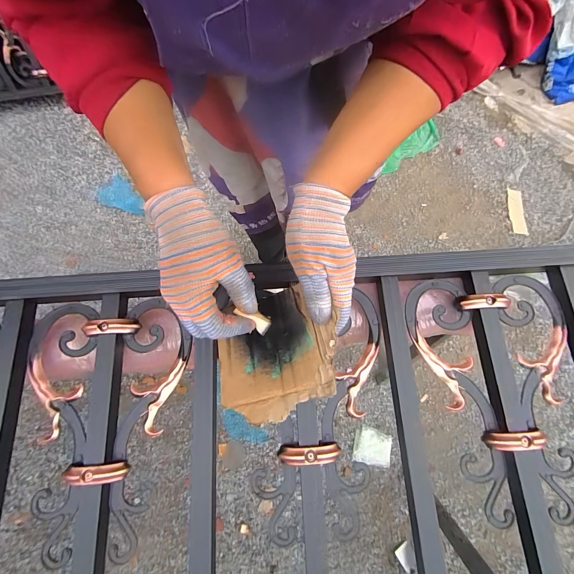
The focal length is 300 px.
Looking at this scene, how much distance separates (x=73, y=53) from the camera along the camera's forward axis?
9.65 inches

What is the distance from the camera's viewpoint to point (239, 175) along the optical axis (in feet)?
1.605

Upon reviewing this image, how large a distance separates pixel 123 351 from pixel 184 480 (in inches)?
27.81

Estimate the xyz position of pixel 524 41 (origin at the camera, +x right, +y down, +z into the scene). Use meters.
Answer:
(0.167, -0.173, 0.209)

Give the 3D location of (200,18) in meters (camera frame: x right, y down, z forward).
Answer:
(-0.056, -0.174, 0.192)

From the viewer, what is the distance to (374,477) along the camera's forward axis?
0.939 meters

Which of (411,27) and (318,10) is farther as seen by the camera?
(411,27)

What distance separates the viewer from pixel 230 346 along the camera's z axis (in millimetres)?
326

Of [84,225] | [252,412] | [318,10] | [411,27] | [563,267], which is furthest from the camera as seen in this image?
[84,225]

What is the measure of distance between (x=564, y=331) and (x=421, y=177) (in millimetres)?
981

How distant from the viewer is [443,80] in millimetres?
225

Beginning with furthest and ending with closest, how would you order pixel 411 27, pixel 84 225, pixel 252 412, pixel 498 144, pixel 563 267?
pixel 498 144 > pixel 84 225 > pixel 563 267 > pixel 252 412 > pixel 411 27

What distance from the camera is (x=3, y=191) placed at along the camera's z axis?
1.236 m

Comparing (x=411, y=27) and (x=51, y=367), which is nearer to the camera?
(x=411, y=27)

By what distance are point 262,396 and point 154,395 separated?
199 mm

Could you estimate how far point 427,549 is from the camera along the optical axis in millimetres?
345

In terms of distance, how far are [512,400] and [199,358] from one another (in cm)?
42.5

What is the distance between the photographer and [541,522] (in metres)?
0.356

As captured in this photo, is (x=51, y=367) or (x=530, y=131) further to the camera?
(x=530, y=131)

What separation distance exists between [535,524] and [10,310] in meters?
0.735

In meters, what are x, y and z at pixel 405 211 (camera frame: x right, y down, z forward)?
(0.478, -0.306, 1.196)

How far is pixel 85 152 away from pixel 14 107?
442 millimetres

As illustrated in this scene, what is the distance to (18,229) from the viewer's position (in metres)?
1.185
